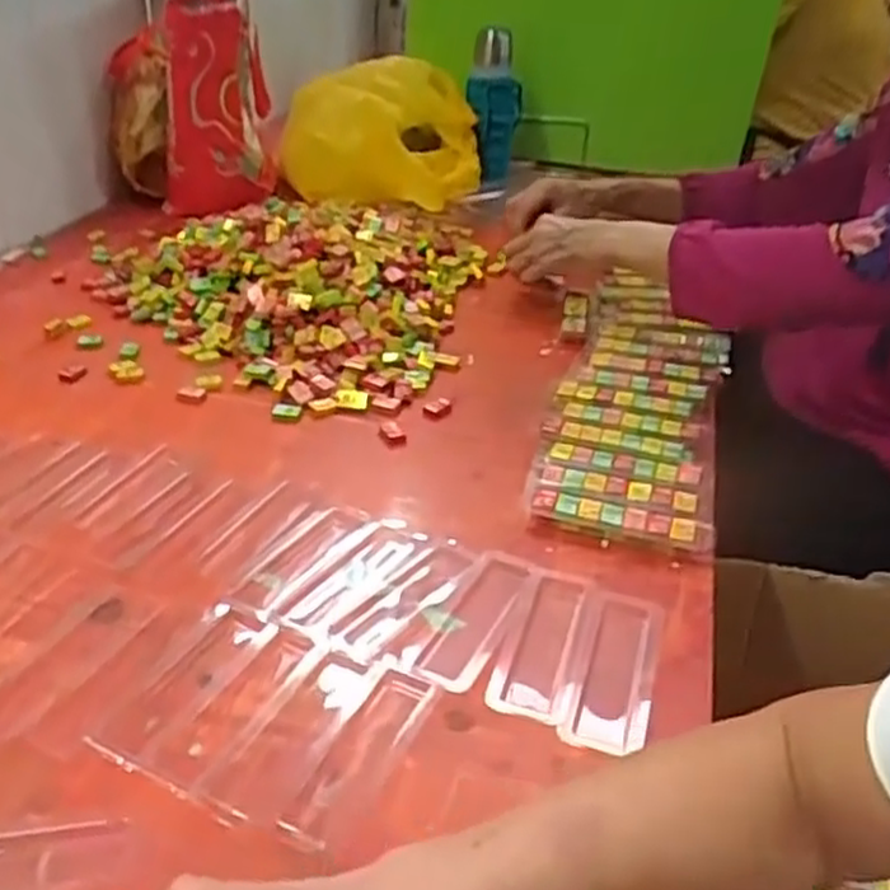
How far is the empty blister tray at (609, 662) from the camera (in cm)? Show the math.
Opposite edges: (632, 597), (597, 751)
Physical size ~ 9.8 cm
Size in the image = sqrt((632 - 597)**2 + (751 - 597)**2) = 158 px
Focal length ~ 880 px
Depth = focal length * physical size / size in the image = 880 * 9.8 / 158 = 54.6 cm
